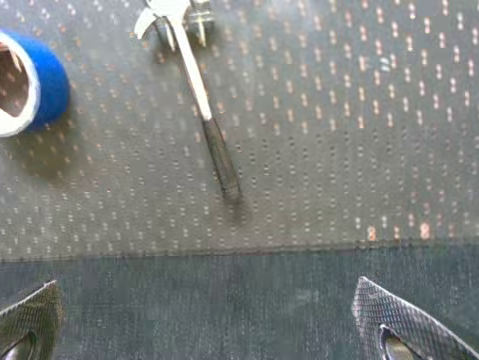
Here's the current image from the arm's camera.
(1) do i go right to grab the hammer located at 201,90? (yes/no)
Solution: No.
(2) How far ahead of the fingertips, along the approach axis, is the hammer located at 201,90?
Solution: 232 mm.
